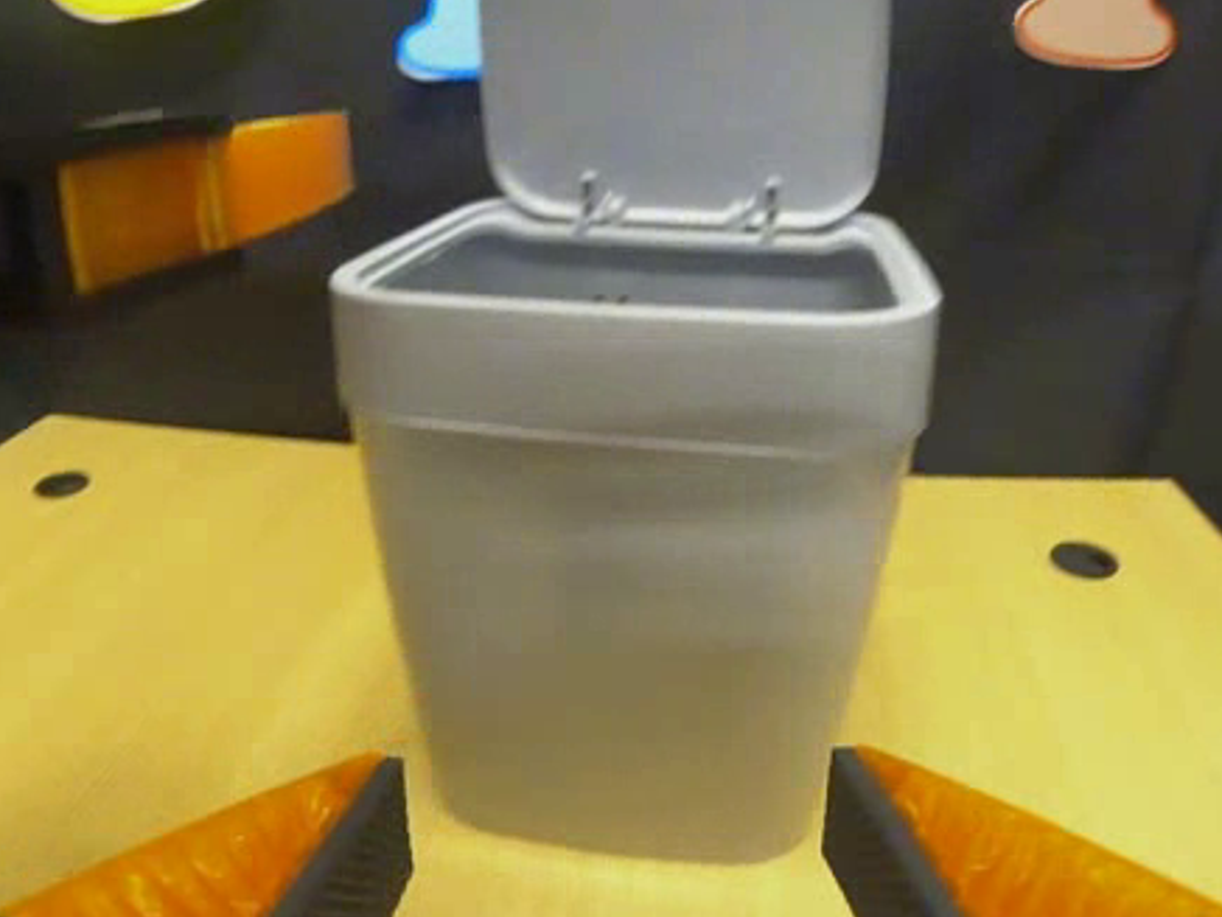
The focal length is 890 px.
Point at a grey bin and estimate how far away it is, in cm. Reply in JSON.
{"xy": [643, 337], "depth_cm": 24.8}
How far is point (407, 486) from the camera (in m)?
0.285
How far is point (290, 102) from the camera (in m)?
0.662
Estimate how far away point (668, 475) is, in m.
0.265
